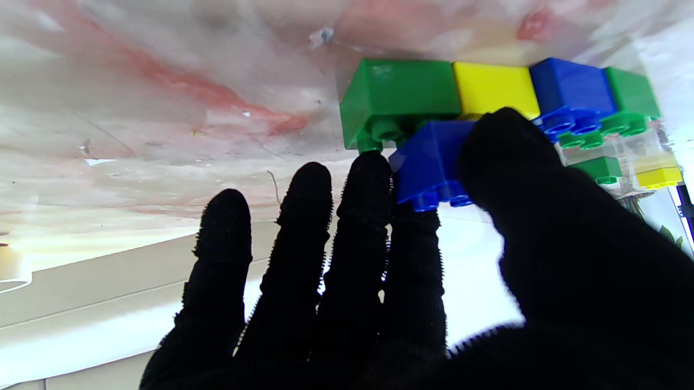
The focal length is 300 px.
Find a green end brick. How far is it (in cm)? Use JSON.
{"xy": [401, 95], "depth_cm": 9.5}
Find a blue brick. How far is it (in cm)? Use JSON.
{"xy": [423, 160], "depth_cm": 9.4}
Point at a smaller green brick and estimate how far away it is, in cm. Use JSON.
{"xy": [603, 169], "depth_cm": 28.0}
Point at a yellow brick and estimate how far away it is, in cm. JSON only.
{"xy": [495, 87], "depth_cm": 10.4}
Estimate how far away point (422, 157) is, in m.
0.094
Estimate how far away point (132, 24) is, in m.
0.071
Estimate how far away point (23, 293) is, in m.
0.349
